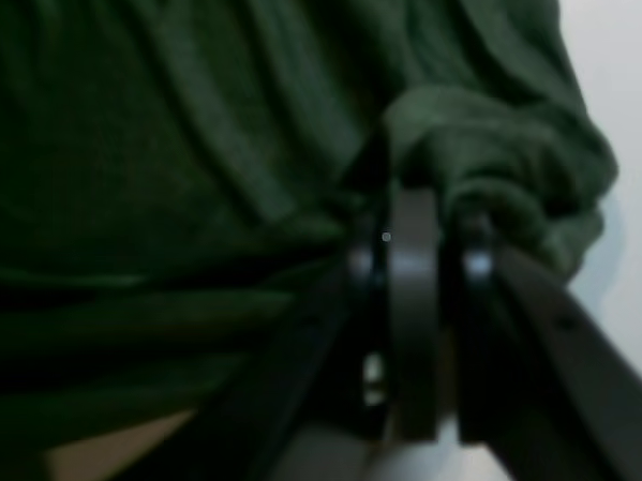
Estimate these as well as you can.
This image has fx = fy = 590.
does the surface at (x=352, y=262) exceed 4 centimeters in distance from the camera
Yes.
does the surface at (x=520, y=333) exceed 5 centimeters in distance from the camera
Yes.
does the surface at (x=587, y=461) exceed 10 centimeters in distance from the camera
No.
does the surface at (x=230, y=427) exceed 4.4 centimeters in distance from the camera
Yes.
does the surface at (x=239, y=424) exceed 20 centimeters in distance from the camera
No.
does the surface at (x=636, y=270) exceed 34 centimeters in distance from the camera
No.
